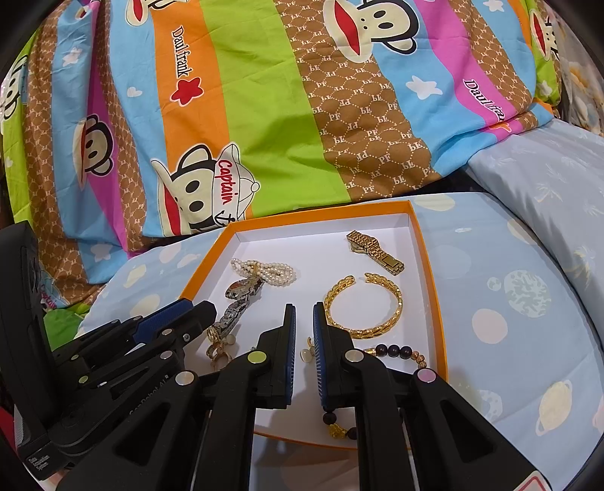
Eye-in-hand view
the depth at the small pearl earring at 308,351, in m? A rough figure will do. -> Roughly 0.16 meters
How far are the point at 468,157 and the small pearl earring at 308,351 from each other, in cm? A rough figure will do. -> Roughly 31 centimeters
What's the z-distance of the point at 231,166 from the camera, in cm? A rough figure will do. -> Roughly 37 centimeters
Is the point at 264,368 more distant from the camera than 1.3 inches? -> Yes
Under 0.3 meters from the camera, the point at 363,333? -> Yes
